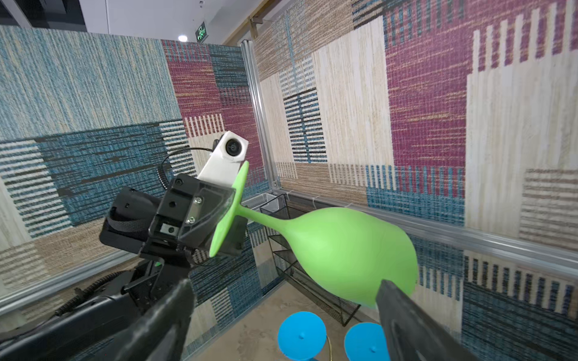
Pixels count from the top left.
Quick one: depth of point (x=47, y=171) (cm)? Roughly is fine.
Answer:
In camera coordinates, point (x=47, y=171) has a depth of 48cm.
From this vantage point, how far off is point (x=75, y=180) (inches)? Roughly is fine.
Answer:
The camera is separated from point (x=75, y=180) by 20in.
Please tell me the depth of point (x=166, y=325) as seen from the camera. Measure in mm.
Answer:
The distance from the camera to point (x=166, y=325) is 75mm.
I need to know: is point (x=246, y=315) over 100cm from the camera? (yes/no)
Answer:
No
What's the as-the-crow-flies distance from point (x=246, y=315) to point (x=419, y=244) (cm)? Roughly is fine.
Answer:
The real-world distance between point (x=246, y=315) and point (x=419, y=244) is approximately 66cm.
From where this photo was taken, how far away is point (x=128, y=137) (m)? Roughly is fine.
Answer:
Along the camera's viewing axis, point (x=128, y=137) is 0.57m out.
